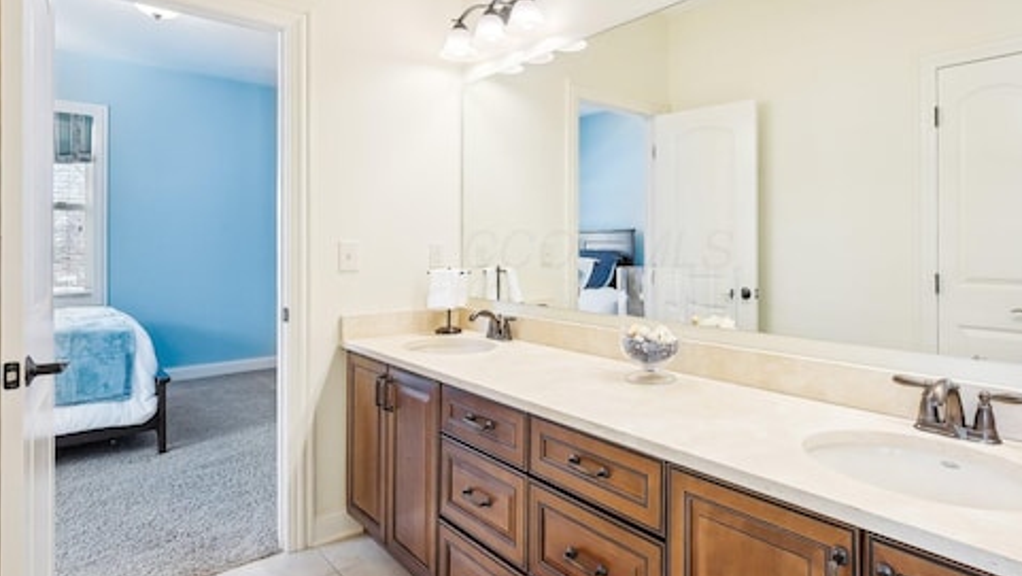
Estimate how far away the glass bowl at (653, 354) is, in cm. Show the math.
Edges: (650, 324), (650, 384)
True span ≈ 17.7 cm
Apparent span = 384 - 324 = 60 px
Focal length ≈ 610 px
Distance = focal length · true span / apparent span = 610 · 17.7 / 60 = 179.9 cm
